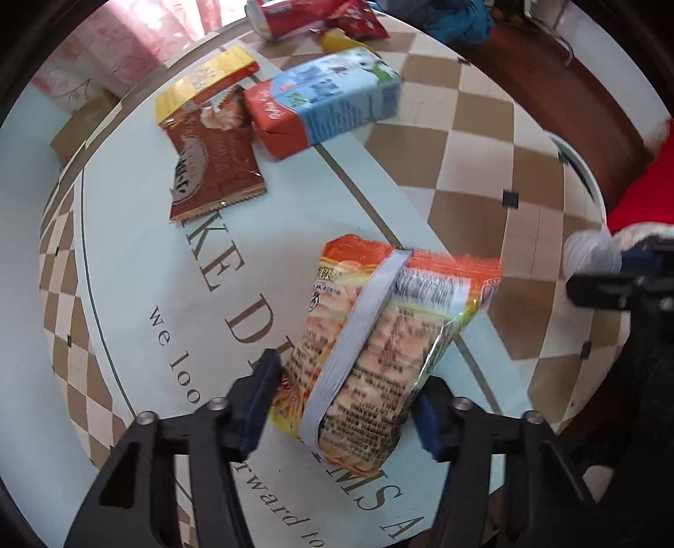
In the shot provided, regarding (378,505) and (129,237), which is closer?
(378,505)

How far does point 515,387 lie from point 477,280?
8.5 cm

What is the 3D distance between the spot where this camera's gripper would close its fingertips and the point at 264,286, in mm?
51

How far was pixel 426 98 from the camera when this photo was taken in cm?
13.7

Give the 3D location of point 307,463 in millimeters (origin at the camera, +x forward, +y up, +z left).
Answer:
(116, -97, 17)

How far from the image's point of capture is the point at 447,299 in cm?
8.1

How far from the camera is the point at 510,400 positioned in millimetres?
111

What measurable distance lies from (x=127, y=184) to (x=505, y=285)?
0.291 meters

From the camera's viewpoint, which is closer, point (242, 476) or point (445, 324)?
point (445, 324)

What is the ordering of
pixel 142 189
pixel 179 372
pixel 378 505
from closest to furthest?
pixel 378 505
pixel 179 372
pixel 142 189

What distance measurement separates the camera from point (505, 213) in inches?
4.86

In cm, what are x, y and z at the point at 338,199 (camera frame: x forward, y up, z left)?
(13.3, 4.6, 0.0)

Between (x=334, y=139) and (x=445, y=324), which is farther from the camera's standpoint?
(x=334, y=139)

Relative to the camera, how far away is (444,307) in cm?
8.0

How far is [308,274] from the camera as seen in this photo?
130 mm

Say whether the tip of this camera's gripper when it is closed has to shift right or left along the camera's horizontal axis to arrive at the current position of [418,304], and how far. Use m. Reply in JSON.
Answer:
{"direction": "right", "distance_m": 0.027}

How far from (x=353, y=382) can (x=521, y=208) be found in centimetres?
13.7

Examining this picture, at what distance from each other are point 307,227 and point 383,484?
0.148 meters

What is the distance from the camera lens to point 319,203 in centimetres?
13.4

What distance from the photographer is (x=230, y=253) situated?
0.136 meters

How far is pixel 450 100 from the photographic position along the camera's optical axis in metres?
0.135

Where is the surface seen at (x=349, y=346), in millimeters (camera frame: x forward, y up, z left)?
(86, -21, -4)

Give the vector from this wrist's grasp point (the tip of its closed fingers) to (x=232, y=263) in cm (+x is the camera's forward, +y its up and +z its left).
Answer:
(0.4, 4.7, 5.9)

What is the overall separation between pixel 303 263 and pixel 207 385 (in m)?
0.091

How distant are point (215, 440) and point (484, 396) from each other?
0.127 meters

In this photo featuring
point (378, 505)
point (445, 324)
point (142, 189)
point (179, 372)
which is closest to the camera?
point (445, 324)

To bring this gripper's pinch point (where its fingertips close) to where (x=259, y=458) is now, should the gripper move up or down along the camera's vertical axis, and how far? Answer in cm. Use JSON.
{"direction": "down", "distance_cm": 6.3}
